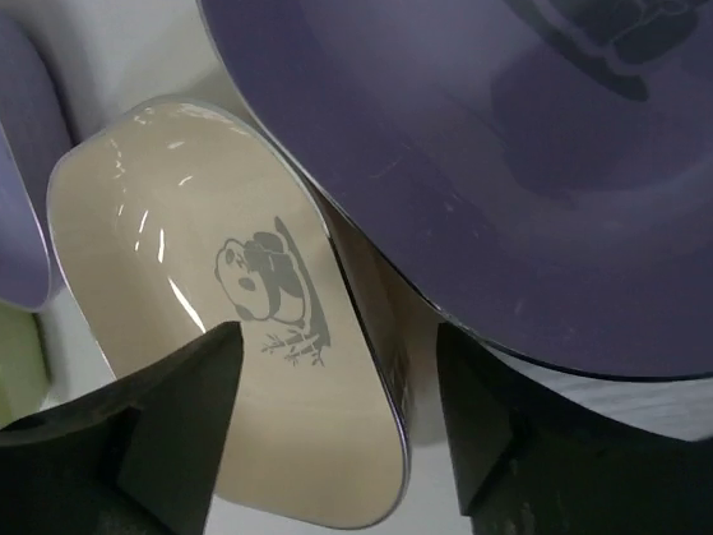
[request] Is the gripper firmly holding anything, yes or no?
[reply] No
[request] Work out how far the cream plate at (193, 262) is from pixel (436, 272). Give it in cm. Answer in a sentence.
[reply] They're about 13.2 centimetres apart.
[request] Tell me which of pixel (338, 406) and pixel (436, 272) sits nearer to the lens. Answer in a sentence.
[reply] The nearer one is pixel (436, 272).
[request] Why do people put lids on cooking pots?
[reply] Lids trap heat and steam, so food cooks faster.
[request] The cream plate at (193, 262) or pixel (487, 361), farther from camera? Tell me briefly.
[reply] The cream plate at (193, 262), by depth.
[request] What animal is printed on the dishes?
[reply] a panda
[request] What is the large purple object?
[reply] a bowl
